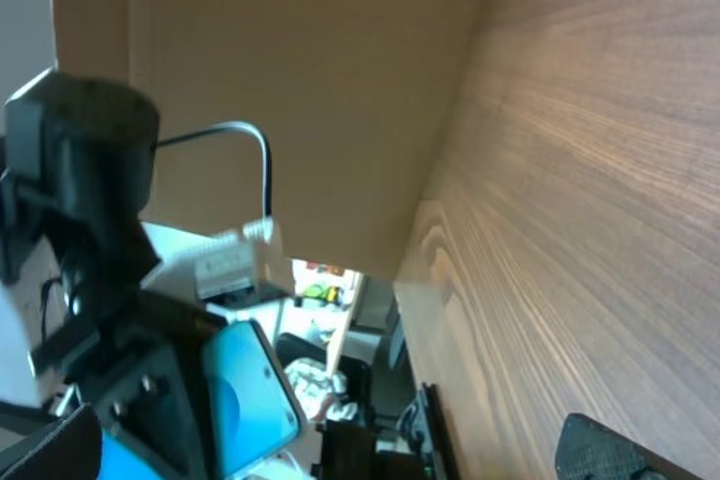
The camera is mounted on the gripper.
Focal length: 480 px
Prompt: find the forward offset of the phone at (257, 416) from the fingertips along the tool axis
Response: Around 10.1 cm to go.

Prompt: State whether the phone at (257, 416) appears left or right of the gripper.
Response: Confirmed: left.

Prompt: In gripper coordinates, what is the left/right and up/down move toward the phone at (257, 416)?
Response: Shift 3.5 cm left and 8.9 cm down.

